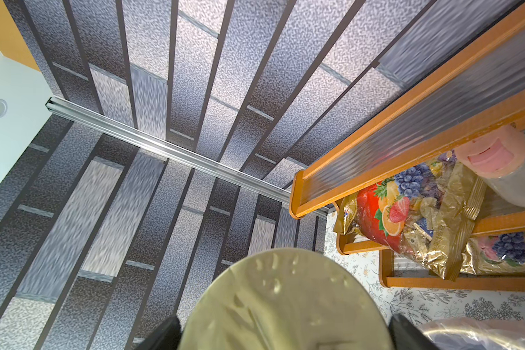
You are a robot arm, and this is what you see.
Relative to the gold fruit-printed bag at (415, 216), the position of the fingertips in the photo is lower.
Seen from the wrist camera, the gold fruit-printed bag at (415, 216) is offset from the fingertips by 0.20m right.
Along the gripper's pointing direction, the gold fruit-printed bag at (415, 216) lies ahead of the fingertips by 0.24m.
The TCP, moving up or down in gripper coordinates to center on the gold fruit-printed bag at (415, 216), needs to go 0.10m down.
